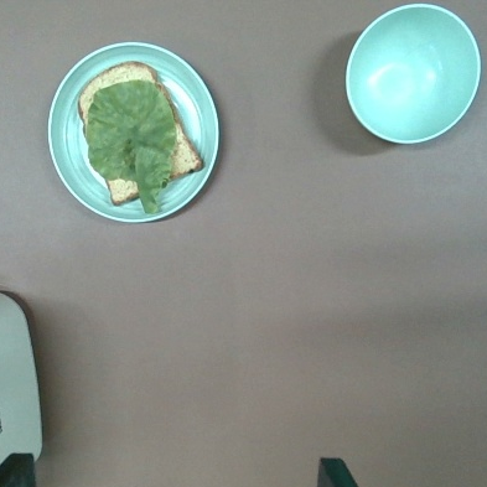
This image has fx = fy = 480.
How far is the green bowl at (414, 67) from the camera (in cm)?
48.4
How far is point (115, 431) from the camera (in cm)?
65.5
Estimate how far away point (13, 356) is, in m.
0.566
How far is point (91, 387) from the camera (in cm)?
64.4
